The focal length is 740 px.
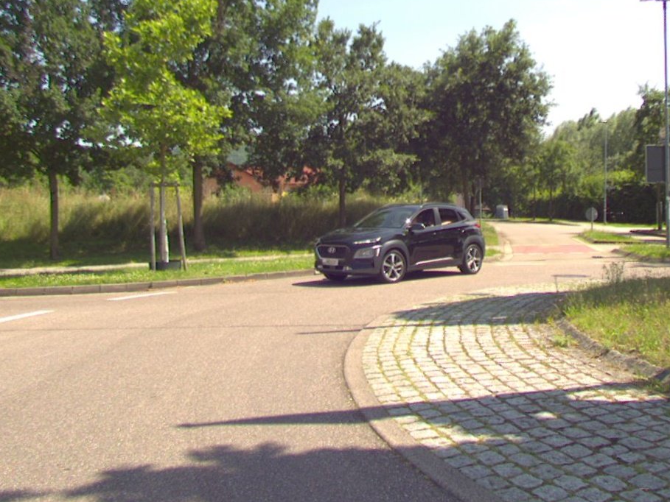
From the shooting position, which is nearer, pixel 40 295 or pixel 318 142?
pixel 40 295

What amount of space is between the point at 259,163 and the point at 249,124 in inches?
62.5

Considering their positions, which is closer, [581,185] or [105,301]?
[105,301]

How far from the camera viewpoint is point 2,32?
22789mm

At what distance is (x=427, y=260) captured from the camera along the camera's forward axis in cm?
1476

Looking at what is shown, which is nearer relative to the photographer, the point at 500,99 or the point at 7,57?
the point at 7,57

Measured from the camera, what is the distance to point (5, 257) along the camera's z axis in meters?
26.8

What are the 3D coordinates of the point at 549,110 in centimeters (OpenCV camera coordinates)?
(983, -628, 3291)

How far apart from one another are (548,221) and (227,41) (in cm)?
5618

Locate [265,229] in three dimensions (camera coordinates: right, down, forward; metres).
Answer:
(-2.85, -0.91, 30.77)

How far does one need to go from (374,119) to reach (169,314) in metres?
18.6

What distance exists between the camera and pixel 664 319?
7.23m

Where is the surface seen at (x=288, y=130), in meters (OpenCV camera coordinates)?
(-1.62, -4.12, 25.68)

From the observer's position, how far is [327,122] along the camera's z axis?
29748mm

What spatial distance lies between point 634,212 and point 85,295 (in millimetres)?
54783

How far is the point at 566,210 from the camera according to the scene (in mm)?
74687

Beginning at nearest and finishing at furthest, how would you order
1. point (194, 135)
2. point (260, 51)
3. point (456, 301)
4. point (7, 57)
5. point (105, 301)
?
point (456, 301)
point (105, 301)
point (194, 135)
point (7, 57)
point (260, 51)

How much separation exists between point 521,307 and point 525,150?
81.5ft

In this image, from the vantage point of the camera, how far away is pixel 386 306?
35.6ft

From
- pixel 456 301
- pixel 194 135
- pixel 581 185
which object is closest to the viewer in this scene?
pixel 456 301

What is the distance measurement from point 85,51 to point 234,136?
5417mm

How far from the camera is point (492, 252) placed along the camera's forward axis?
1644 centimetres

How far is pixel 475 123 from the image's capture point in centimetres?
3090
